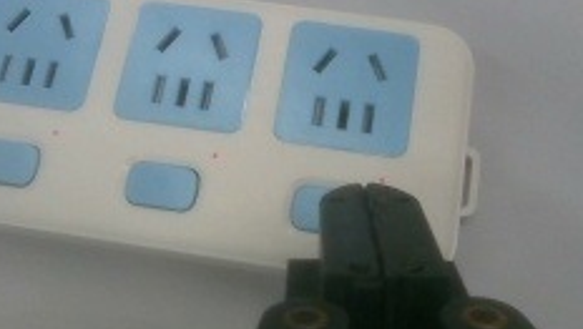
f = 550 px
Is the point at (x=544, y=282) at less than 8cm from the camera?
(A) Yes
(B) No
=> (B)
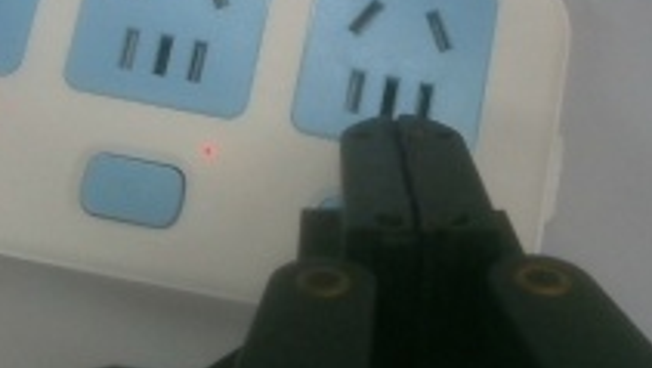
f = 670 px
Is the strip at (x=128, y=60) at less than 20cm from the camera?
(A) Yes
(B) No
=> (A)
